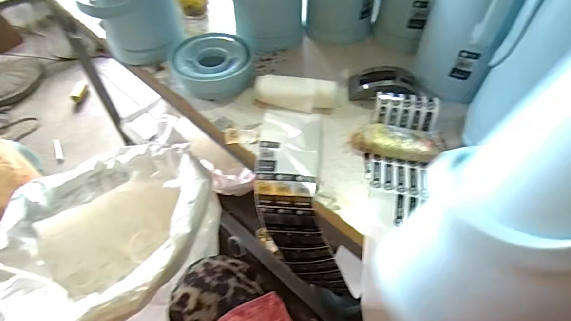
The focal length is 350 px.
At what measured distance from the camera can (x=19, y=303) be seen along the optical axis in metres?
0.51

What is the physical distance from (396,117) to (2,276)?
2.248 ft

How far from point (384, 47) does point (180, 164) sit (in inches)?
19.35

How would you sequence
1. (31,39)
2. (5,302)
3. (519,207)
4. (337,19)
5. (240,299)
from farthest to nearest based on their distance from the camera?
(31,39)
(337,19)
(5,302)
(240,299)
(519,207)

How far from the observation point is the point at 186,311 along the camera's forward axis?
45.5 cm

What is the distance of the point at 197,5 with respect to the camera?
2.717 feet

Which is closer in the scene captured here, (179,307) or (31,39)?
(179,307)

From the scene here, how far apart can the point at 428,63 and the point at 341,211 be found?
1.123 ft

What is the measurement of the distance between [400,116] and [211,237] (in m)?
0.41

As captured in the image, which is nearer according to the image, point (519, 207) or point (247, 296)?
point (519, 207)

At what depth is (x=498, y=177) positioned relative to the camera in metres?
0.27

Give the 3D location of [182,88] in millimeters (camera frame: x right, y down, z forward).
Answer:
(-199, -138, 673)

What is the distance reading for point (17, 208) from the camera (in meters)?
0.58

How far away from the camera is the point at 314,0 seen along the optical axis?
2.430ft

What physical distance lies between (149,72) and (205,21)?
207mm

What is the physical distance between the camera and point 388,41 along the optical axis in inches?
29.24

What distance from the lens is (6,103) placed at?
60.36 inches

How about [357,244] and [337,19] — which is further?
[337,19]

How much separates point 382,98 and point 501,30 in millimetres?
185

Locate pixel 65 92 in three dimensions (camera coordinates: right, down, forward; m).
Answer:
(-1.033, -0.316, 1.625)

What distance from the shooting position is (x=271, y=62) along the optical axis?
29.13 inches

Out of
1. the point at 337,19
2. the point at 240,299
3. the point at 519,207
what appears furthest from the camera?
the point at 337,19

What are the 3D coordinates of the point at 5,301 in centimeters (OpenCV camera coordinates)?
(-42.0, 21.2, 50.8)
